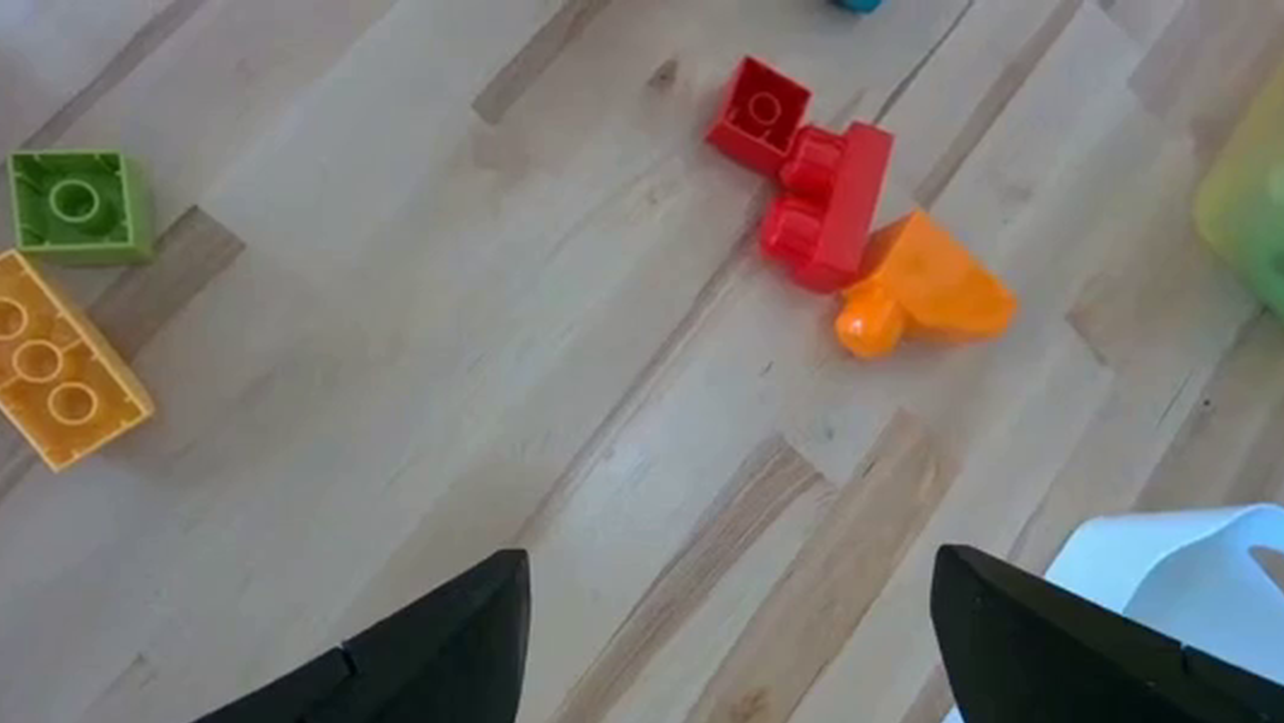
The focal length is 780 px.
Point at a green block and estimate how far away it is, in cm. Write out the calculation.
Pixel: (80, 203)
Opposite edges: (80, 150), (80, 263)
Apparent size = 263 - 150 = 113 px
Real size ~ 3.6 cm
Depth = focal length * real size / apparent size = 780 * 3.6 / 113 = 24.8 cm
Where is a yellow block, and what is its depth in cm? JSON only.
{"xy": [30, 357], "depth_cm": 24.2}
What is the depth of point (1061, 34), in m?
0.385
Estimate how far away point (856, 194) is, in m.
0.314
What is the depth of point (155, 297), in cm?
27.0
